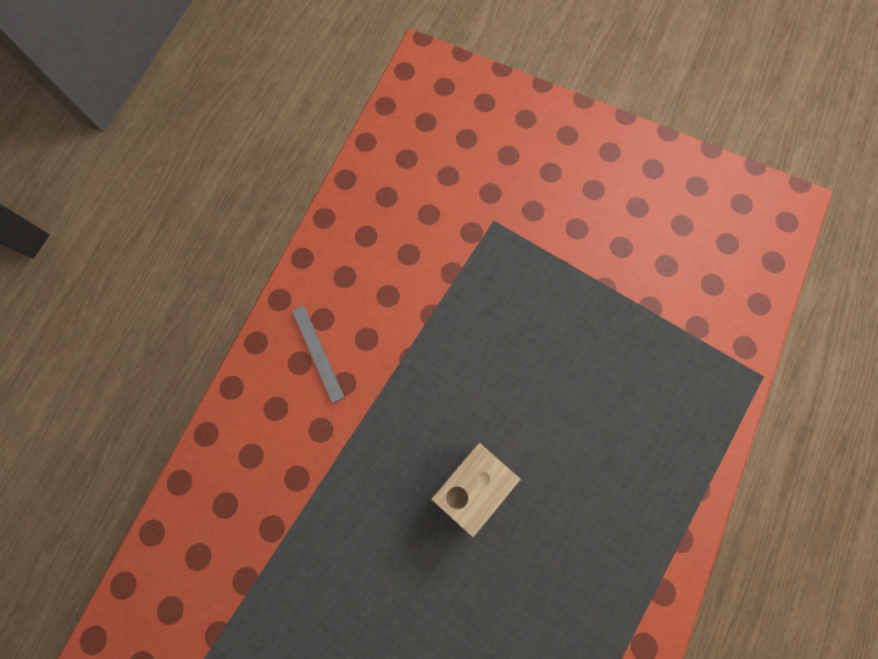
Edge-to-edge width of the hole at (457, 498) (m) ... 0.02
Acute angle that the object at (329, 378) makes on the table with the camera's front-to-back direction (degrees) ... 25
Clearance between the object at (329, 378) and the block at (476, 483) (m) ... 0.13
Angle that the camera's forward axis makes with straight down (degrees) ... 14
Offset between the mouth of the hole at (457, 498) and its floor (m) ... 0.02
